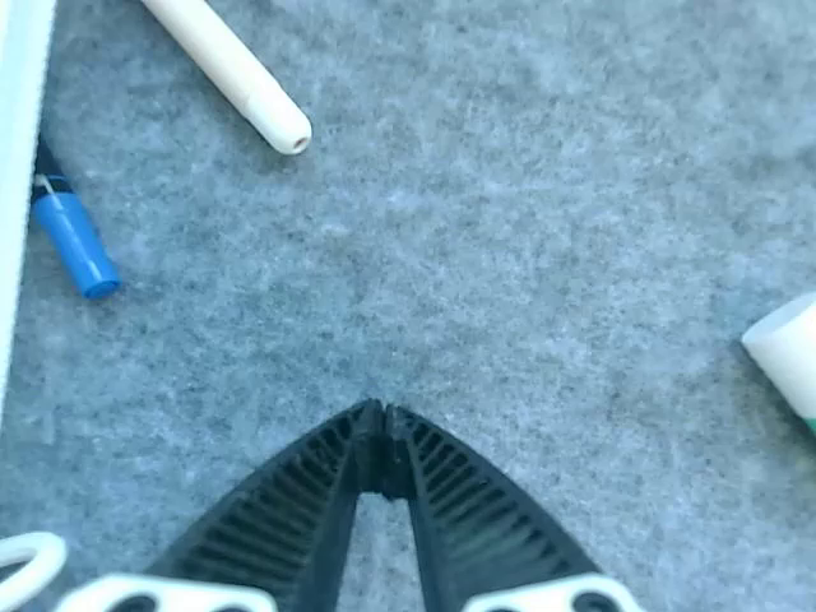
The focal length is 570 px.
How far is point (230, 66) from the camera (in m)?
0.140
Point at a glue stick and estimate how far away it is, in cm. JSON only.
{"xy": [788, 352], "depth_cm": 12.7}
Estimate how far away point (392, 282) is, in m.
0.141
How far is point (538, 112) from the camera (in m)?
0.149
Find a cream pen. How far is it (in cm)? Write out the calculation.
Position in the image: (231, 70)
Opposite edges: (214, 83), (249, 51)
Apparent size = √((249 - 214)² + (83 - 51)²) = 47 px
True size ≈ 1.2 cm
Depth = focal length · true size / apparent size = 570 · 1.2 / 47 = 14.6 cm
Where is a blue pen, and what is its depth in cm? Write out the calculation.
Position in the image: (72, 231)
Opposite edges: (34, 168), (108, 295)
Apparent size = √((108 - 34)² + (295 - 168)²) = 147 px
True size ≈ 3.4 cm
Depth = focal length · true size / apparent size = 570 · 3.4 / 147 = 13.2 cm
